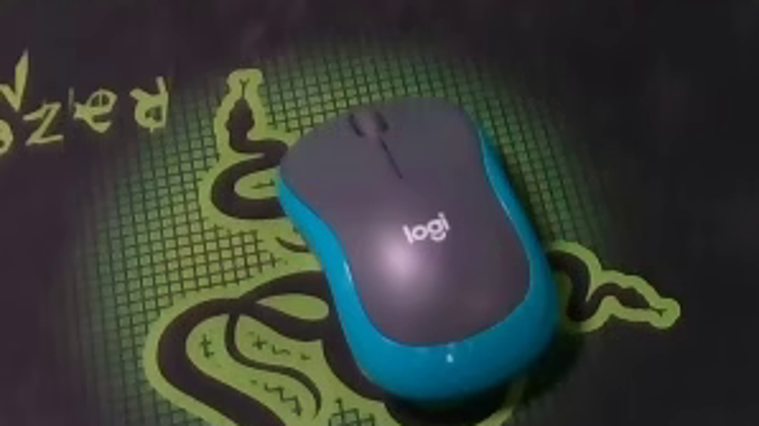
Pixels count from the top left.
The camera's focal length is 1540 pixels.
### Taking the mouse at pixel (396, 192) as reference, does the green snake logo at pixel (248, 353) lie to the right or left of it in the picture?
left

### Is the width of the mouse at pixel (396, 192) smaller than 0.11 m? True or false?
true

### From the green snake logo at pixel (248, 353), is the mouse at pixel (396, 192) down or up in the frame?
up

